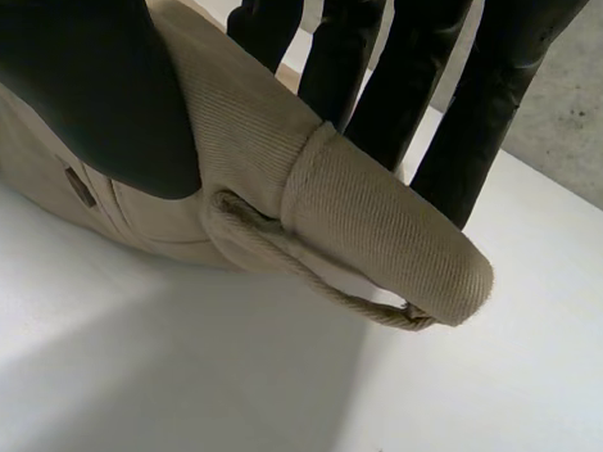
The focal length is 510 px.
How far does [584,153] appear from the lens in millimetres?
586

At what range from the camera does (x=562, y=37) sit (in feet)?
1.846

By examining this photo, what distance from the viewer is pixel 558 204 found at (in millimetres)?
543

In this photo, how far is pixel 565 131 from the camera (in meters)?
0.588

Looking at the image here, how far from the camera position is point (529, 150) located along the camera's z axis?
2.011ft

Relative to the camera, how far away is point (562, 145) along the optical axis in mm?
594
